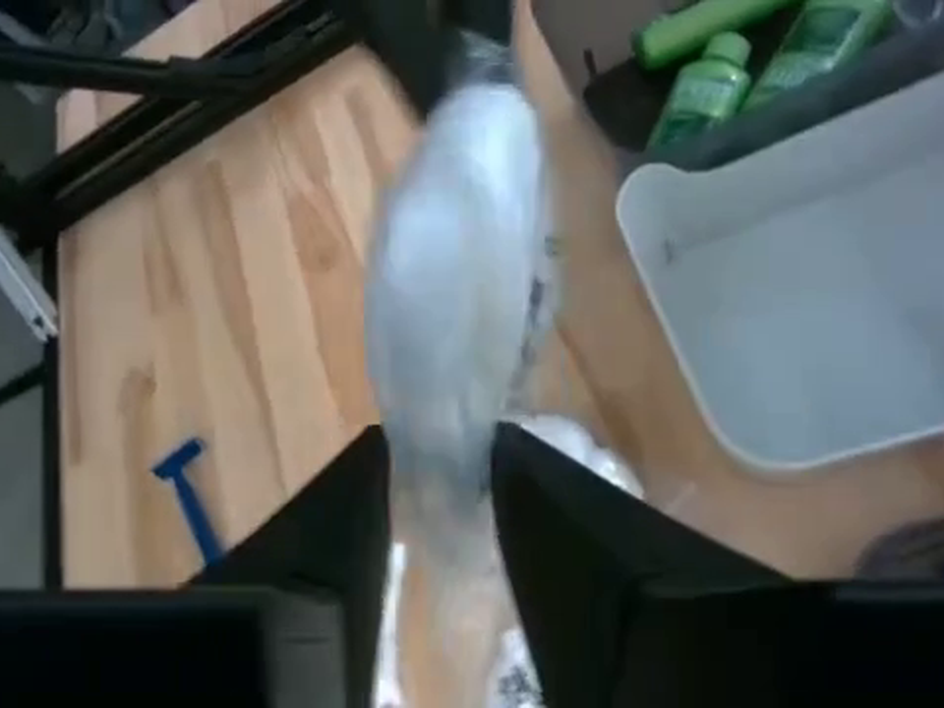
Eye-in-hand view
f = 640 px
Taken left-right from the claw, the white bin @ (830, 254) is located 198 millimetres to the right.
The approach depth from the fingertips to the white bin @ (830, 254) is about 205 millimetres.
